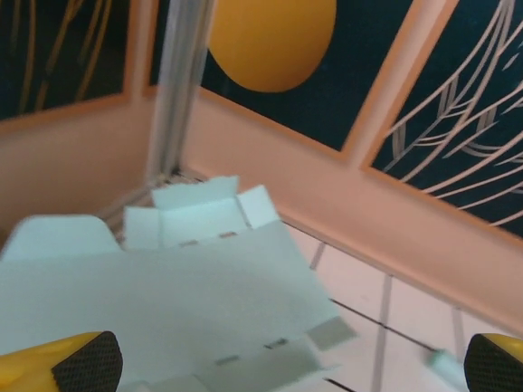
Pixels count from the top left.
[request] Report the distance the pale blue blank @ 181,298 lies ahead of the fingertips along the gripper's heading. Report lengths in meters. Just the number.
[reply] 0.198
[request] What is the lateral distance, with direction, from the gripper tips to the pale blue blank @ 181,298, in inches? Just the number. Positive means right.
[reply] -4.0
